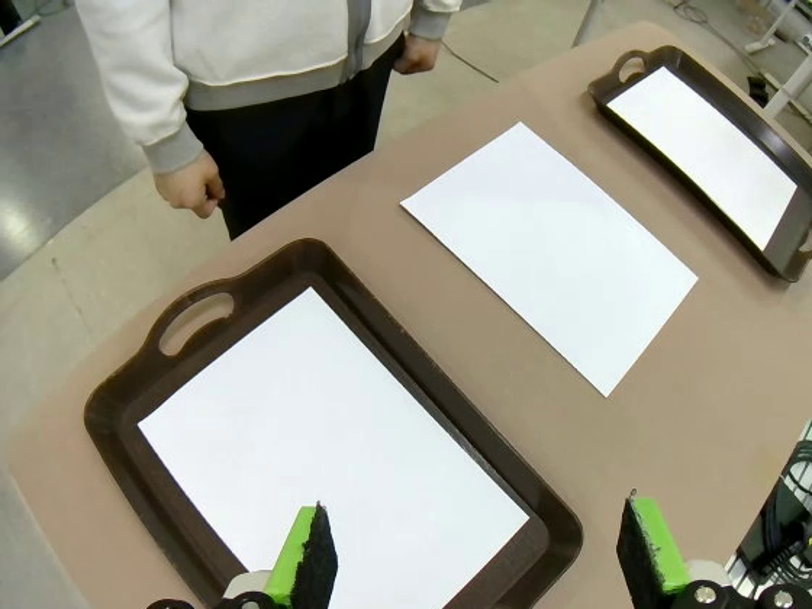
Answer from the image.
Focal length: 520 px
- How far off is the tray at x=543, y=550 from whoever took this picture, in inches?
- About 17.4 inches.
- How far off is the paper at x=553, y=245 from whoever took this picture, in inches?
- About 22.2 inches.
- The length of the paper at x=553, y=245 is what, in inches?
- Best guess, 11.6 inches.
